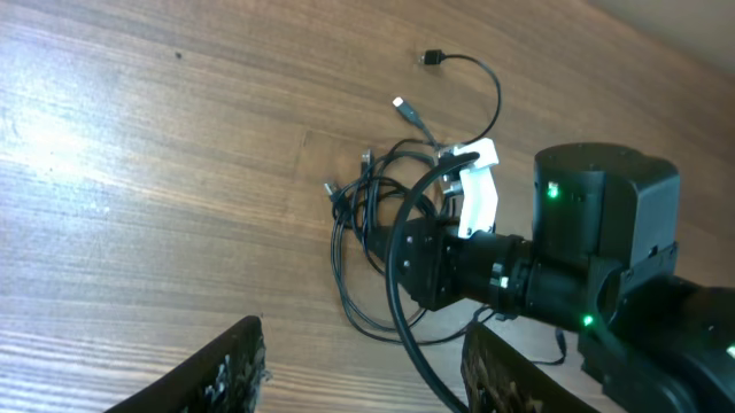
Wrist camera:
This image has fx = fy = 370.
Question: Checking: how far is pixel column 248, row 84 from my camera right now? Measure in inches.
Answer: 13.7in

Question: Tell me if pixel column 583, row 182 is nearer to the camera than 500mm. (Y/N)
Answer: Y

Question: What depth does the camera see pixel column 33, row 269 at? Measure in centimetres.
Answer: 28.9cm

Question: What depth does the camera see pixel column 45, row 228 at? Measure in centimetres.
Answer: 29.3cm

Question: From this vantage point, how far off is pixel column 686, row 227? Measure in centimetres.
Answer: 54.3cm

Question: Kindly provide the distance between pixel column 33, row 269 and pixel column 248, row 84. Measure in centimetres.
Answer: 23.0cm

